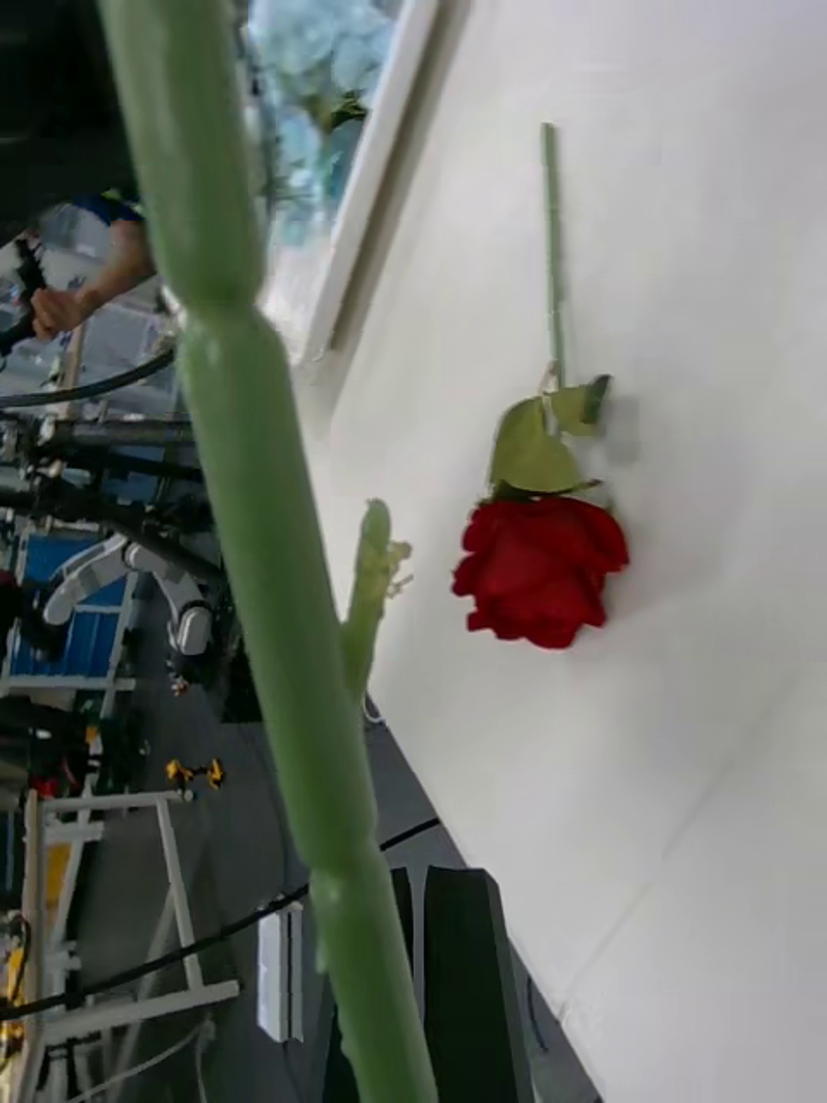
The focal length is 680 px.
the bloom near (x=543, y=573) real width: 6.5 cm
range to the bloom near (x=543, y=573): 29.7 cm
